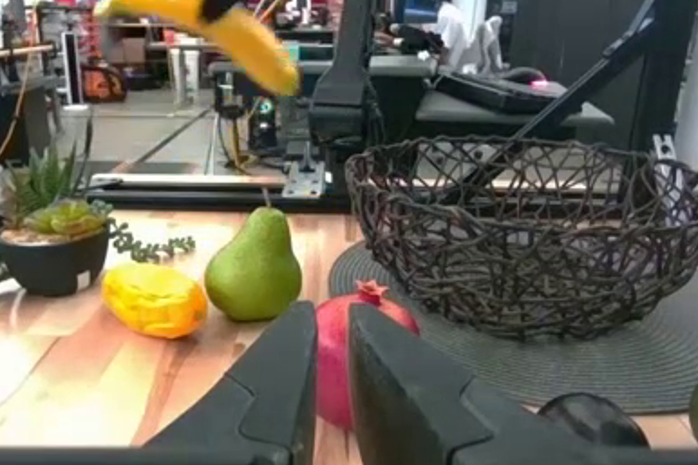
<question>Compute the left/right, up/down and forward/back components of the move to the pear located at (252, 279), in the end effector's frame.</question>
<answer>Using the gripper's own axes, the move from the fingertips to the pear located at (252, 279) is 3.4 centimetres to the left, 15.1 centimetres down and 34.2 centimetres forward.</answer>
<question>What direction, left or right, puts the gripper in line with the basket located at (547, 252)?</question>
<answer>Right.</answer>
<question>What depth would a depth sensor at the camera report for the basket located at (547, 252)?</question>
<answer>About 40.4 centimetres.</answer>
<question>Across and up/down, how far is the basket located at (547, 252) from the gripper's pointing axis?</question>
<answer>Move 17.4 centimetres to the right and 10.0 centimetres down.</answer>
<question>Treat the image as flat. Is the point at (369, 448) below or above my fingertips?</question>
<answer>The point at (369, 448) appears below the fingertips in the image.</answer>
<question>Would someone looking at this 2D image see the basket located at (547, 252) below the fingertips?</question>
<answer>No.</answer>
